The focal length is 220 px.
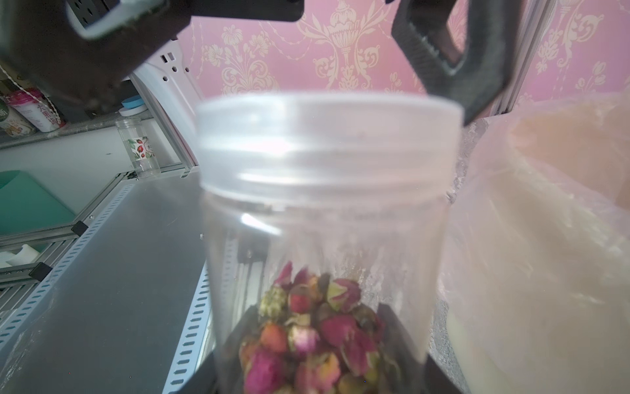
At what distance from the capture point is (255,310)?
100 millimetres

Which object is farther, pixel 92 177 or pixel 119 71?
pixel 92 177

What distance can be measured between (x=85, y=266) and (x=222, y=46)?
57.9 cm

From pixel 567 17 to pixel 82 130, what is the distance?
1392 mm

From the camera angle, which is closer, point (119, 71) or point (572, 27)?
point (119, 71)

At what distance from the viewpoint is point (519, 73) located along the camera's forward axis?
0.627 meters

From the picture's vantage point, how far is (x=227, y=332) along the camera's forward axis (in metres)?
0.341

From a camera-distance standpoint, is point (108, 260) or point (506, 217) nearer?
point (506, 217)

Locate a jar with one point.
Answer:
(327, 211)

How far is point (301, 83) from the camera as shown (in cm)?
62.7

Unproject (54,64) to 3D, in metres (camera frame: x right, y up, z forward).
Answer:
(-0.052, 0.024, 0.044)

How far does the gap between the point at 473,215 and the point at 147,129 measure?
883mm

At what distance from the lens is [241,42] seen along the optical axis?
22.21 inches

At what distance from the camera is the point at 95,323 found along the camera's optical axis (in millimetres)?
390

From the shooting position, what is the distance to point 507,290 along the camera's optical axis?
0.131 meters

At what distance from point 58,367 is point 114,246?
238 mm

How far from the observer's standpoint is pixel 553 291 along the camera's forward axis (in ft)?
0.344

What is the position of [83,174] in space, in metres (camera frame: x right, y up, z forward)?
(-0.872, 0.064, 0.830)
